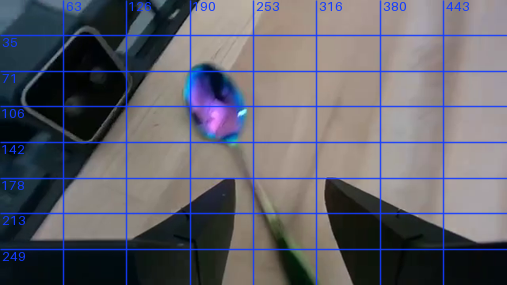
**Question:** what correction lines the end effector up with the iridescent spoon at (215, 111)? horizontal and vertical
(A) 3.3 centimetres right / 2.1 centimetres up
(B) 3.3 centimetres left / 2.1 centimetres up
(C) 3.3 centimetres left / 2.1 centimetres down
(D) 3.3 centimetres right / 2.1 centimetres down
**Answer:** (B) 3.3 centimetres left / 2.1 centimetres up

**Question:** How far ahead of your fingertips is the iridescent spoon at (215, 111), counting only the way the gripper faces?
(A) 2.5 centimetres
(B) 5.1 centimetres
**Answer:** (B) 5.1 centimetres

